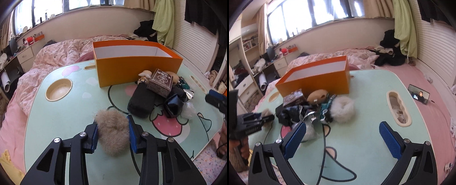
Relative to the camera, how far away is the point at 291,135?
0.07 meters
